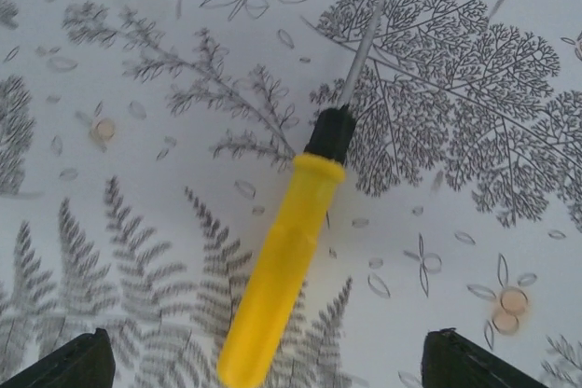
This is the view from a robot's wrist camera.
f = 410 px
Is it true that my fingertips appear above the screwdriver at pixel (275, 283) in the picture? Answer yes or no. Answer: no
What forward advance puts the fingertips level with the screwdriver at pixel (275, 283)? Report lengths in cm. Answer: 3.6
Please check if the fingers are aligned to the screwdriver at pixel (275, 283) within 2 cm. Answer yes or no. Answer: yes
